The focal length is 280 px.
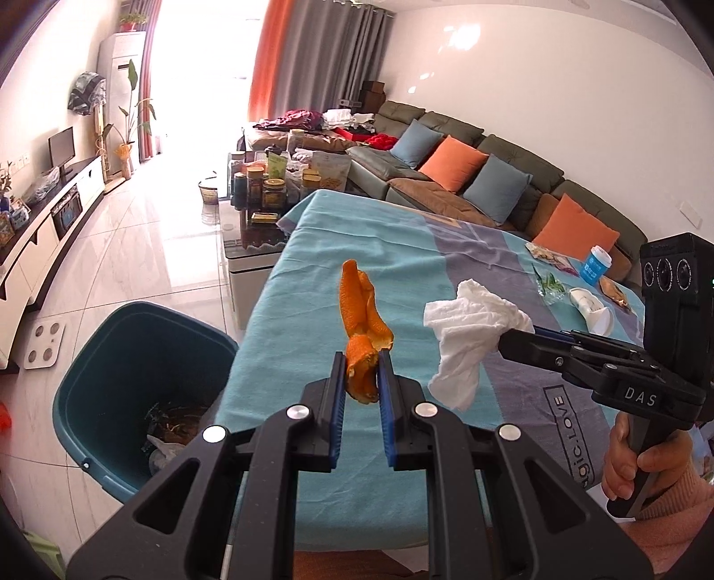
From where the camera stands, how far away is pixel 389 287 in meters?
0.27

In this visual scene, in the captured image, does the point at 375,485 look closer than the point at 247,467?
No

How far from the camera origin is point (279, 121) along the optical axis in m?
2.32

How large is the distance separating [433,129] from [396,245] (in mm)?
2237

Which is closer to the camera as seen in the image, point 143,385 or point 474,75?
point 143,385

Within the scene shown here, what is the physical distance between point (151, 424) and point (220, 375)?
0.521ft

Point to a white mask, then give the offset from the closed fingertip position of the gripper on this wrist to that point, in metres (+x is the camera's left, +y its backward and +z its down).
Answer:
(591, 307), offset (-0.351, -0.172, -0.003)

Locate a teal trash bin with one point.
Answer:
[133,357]

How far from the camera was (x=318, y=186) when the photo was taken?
3.179 ft

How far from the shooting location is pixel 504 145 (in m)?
1.62

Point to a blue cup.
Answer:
(596, 263)

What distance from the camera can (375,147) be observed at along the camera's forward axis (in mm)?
2278

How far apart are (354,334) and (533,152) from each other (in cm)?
213.9

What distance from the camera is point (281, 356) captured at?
0.19 meters

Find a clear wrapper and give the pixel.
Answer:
(551, 287)

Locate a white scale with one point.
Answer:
(43, 345)

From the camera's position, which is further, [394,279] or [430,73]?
[430,73]

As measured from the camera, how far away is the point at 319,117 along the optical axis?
98.34 inches

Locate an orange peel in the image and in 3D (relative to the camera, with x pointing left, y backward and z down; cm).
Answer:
(359,321), at (0.0, -12.9, 1.7)

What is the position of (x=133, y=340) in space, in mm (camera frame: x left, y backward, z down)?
(268, -237, 63)

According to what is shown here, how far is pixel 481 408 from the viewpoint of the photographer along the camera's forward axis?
0.602 ft

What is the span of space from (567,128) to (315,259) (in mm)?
2048

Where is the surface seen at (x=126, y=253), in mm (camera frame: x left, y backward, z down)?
(1411, -1200, -202)
